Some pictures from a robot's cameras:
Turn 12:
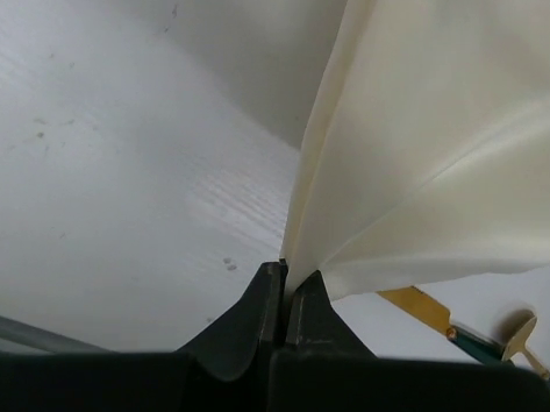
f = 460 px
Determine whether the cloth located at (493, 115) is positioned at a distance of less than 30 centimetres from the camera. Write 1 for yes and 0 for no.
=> 1
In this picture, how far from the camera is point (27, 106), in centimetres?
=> 17.9
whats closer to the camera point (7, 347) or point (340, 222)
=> point (340, 222)
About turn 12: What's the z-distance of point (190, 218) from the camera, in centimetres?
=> 21.8
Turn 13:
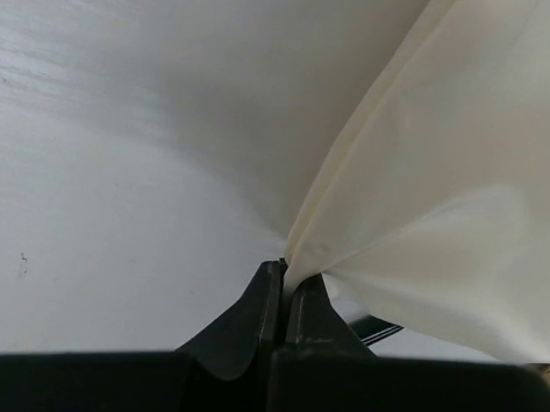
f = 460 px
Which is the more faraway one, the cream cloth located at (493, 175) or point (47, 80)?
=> cream cloth located at (493, 175)
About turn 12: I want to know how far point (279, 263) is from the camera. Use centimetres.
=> 14.6
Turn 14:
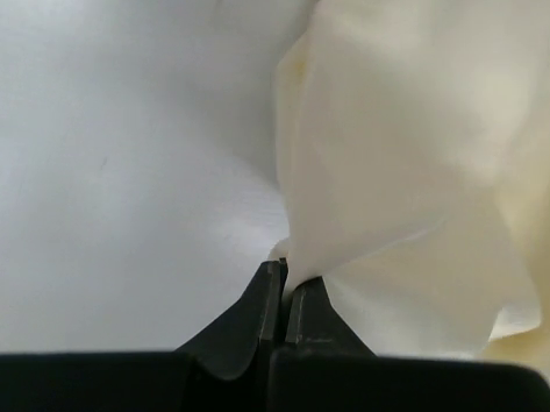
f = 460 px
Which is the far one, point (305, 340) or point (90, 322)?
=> point (90, 322)
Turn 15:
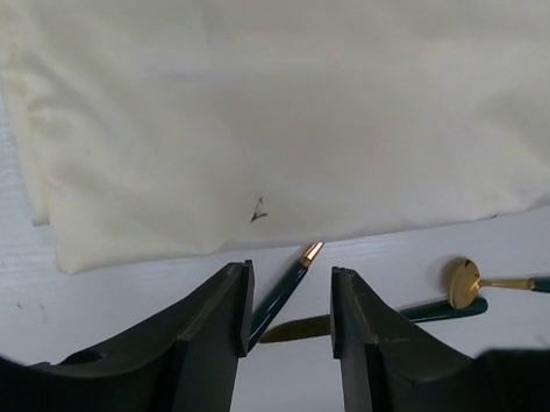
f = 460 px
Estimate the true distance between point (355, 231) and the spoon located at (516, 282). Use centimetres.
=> 17.7
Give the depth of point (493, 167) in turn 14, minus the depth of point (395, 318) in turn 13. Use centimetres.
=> 6.1
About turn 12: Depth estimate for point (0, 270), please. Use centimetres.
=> 21.5
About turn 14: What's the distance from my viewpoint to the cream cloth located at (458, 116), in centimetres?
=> 24.5
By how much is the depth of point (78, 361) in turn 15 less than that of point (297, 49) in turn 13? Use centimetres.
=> 5.7
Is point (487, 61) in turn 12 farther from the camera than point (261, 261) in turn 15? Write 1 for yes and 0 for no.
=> 0
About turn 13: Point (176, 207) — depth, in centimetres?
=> 16.4
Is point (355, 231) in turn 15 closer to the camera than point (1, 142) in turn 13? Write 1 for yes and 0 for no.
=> 0
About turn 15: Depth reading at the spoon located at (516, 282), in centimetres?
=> 37.9
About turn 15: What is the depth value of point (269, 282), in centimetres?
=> 31.6
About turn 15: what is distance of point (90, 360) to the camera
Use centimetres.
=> 7.4
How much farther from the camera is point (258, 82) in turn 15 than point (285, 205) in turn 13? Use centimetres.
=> 9.6
